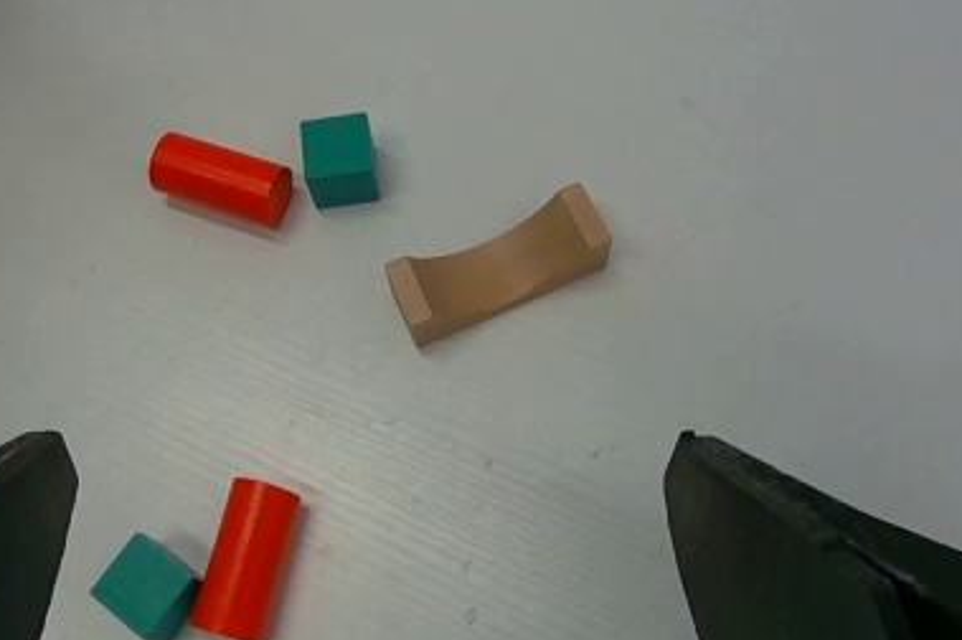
**Question:** i want the small teal block at column 148, row 587 where the red cylinder at column 222, row 179 is. how far left/right, up/down and forward/back in camera terms?
**Answer:** Right: 0.017 m, then up: 0.136 m, then forward: 0.049 m

**Question:** Toward the teal cube at column 338, row 153: must the small teal block at column 148, row 587 shift left or right in the frame?
**Answer:** Right

**Question:** Does the width of the teal cube at column 338, row 153 fall short of 0.059 m? (yes/no)
**Answer:** Yes

**Question:** Answer up or down. In the frame, which way is the teal cube at column 338, row 153 from the small teal block at column 148, row 587?
**Answer:** Up

**Question:** Please say whether the small teal block at column 148, row 587 is too wide for gripper fingers that open to 0.02 m. (yes/no)
**Answer:** Yes

